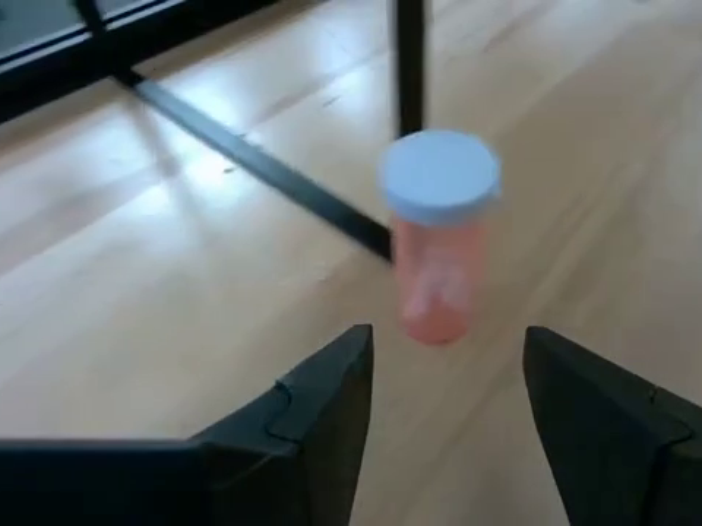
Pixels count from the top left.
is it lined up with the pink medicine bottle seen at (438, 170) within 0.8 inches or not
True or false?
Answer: False.
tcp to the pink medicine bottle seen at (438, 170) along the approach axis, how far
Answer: 0.8 centimeters.
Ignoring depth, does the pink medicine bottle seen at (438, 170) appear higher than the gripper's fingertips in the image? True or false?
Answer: True.
